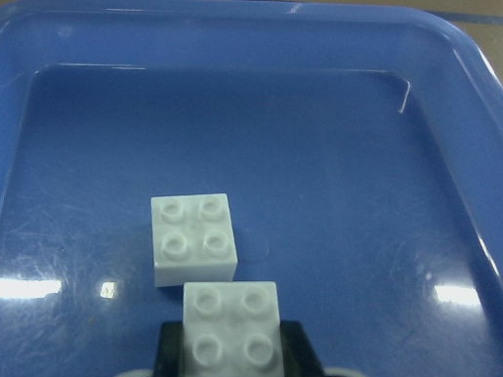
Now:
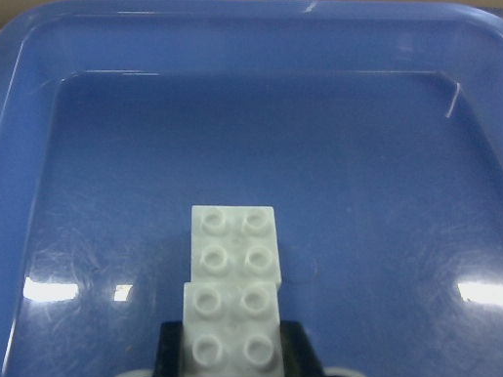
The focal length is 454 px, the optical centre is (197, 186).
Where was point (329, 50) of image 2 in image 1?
[290, 48]
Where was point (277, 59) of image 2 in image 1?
[242, 56]
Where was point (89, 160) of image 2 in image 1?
[59, 148]
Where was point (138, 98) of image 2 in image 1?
[108, 90]
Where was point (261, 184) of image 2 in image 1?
[221, 172]
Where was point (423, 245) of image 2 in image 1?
[368, 229]
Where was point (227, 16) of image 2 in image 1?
[193, 14]
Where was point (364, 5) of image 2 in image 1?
[323, 7]
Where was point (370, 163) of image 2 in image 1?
[324, 154]
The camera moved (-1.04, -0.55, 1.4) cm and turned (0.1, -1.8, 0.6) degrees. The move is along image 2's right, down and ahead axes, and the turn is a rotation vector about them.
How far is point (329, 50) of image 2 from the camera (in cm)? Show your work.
In image 1: (290, 48)
Lens distortion: small
Without the rotation = (290, 48) rotated by (-0.1, 1.8, -0.6) degrees = (303, 47)
Shift in x = 303 − 329 = -26 px
Pixels from centre = 303 − 197 = 106 px
Depth = (focal length × move right − pixels from centre × move ahead) / shift = (454 × (-1.04) − 106 × 1.4) / (-26) = (-472.16 − 148.4) / (-26) = -620.56 / (-26) = 23.9 cm
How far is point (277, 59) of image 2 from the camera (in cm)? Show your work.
In image 1: (242, 56)
Lens distortion: small
Without the rotation = (242, 56) rotated by (-0.1, 1.8, -0.6) degrees = (255, 56)
Shift in x = 255 − 277 = -22 px
Pixels from centre = 255 − 197 = 58 px
Depth = (focal length × move right − pixels from centre × move ahead) / shift = (454 × (-1.04) − 58 × 1.4) / (-22) = (-472.16 − 81.2) / (-22) = -553.36 / (-22) = 25.2 cm
